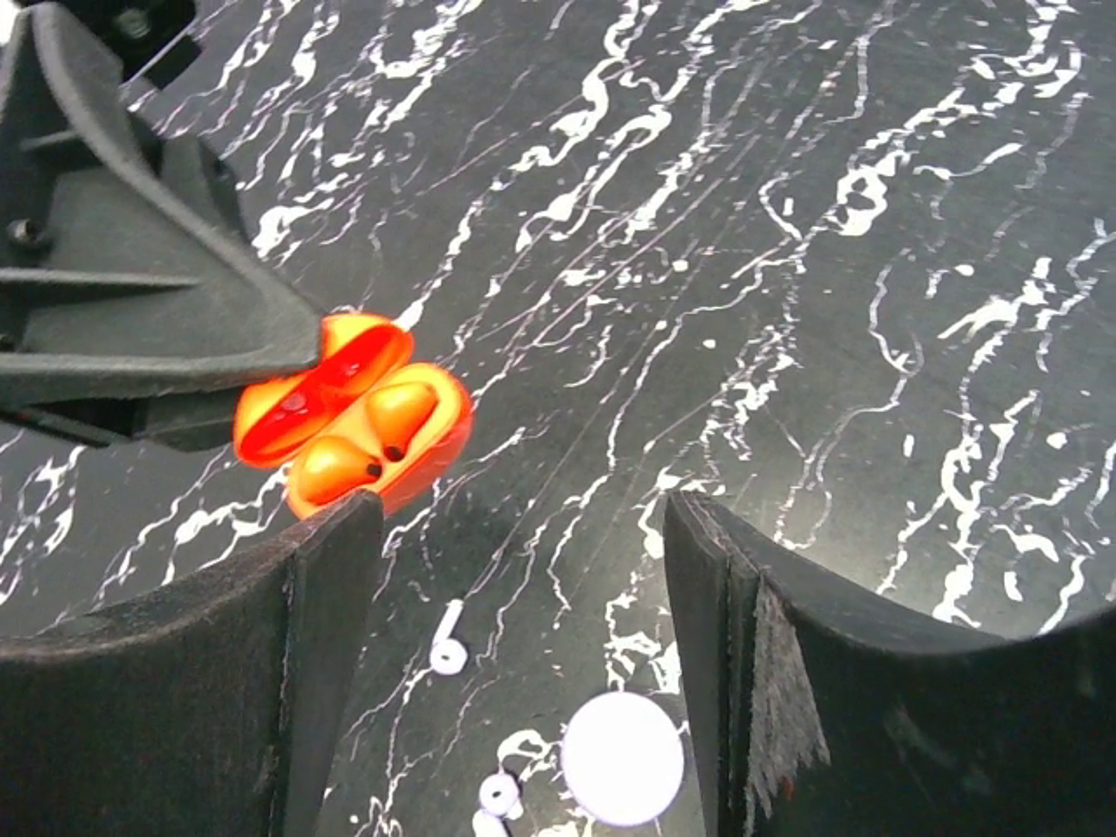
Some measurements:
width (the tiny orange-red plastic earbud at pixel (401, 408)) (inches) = 0.5
